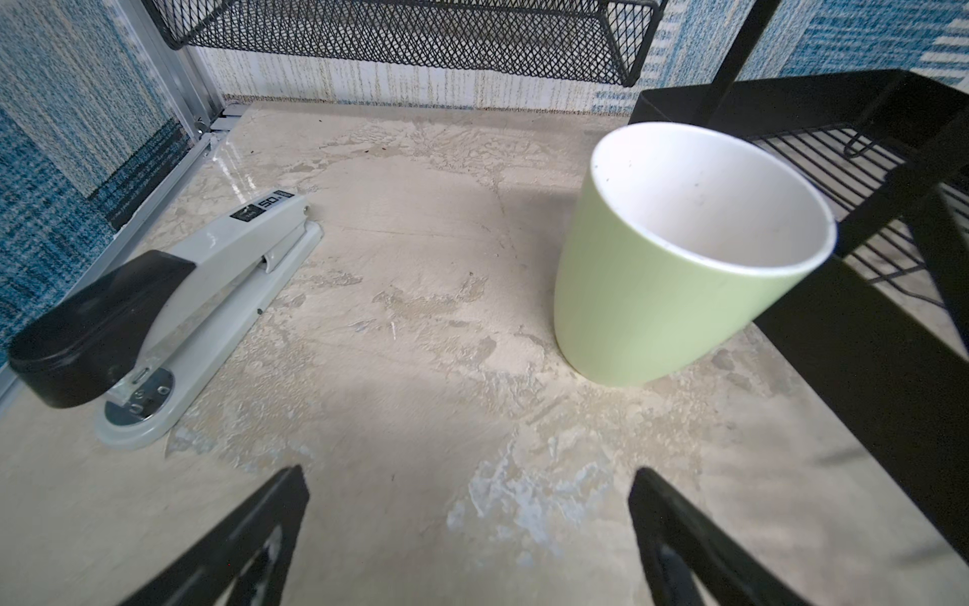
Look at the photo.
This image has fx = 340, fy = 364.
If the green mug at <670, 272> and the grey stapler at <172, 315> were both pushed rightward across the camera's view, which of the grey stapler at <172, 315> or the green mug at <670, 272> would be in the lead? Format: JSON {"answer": "the green mug"}
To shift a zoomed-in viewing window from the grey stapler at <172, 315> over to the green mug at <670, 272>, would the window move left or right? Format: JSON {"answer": "right"}
